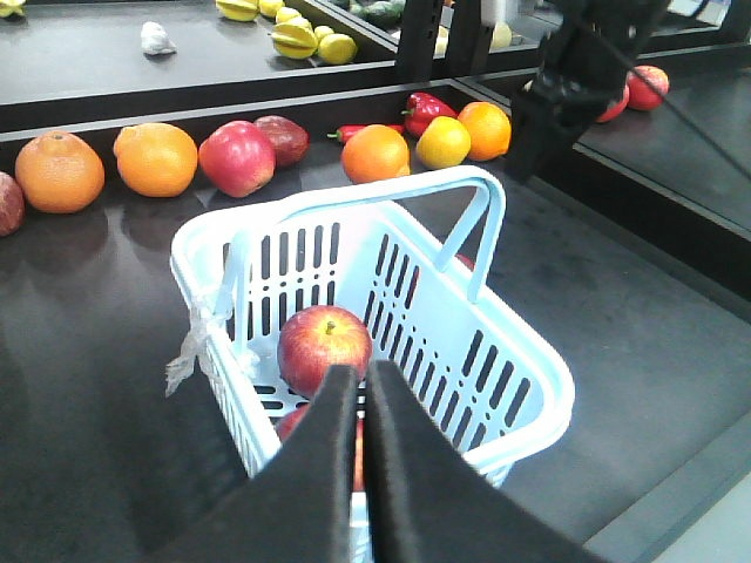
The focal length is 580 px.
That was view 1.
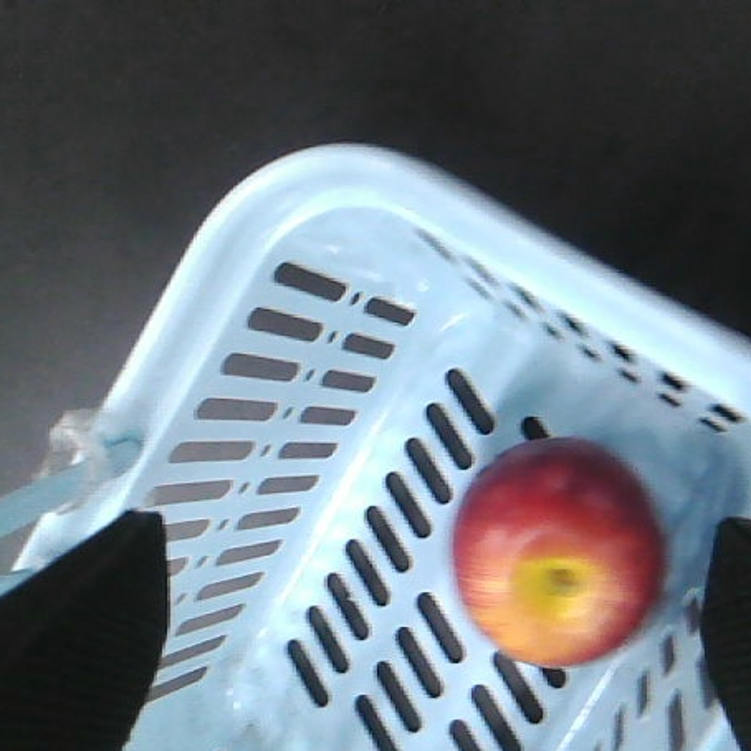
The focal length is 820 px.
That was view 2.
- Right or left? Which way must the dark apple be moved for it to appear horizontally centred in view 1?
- right
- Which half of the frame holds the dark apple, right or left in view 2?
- right
